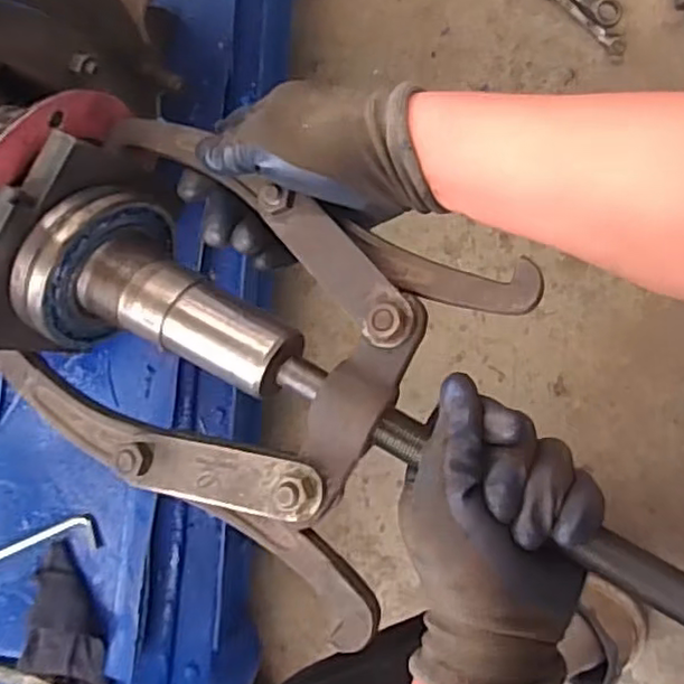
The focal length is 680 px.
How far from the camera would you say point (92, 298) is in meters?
0.426

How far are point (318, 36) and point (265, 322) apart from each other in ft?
2.037

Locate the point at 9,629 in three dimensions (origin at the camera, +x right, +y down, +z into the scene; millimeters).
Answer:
(-297, 263, 764)

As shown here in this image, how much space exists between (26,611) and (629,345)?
0.673 metres

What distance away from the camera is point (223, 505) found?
0.410 m

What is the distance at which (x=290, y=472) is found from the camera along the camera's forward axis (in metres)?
0.384

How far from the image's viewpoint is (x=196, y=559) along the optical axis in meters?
0.735

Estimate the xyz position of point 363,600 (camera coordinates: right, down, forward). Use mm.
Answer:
(18, 135, 389)

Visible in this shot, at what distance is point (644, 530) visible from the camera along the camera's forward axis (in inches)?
30.09

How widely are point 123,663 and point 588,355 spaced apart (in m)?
0.558

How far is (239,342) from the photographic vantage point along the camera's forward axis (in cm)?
39.3

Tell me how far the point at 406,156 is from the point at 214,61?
0.405 meters

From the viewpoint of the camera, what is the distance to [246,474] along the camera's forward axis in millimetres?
398

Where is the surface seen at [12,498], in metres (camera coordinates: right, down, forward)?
(-0.305, 0.144, 0.773)

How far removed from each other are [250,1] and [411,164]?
0.413 meters

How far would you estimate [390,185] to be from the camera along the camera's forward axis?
1.232 feet

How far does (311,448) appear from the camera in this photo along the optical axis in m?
0.390
